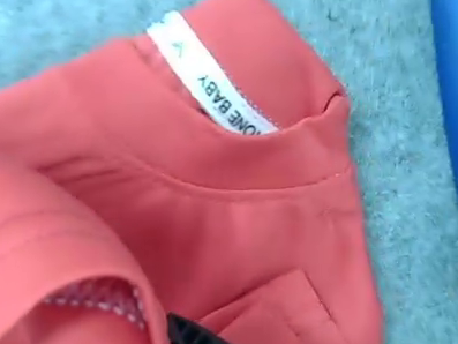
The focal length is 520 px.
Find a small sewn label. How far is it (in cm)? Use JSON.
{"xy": [189, 60], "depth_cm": 14.8}
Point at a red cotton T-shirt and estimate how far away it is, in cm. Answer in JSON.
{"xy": [13, 237], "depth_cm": 9.9}
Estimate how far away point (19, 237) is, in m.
0.099
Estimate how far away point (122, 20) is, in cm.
16.5
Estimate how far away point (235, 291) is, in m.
0.159
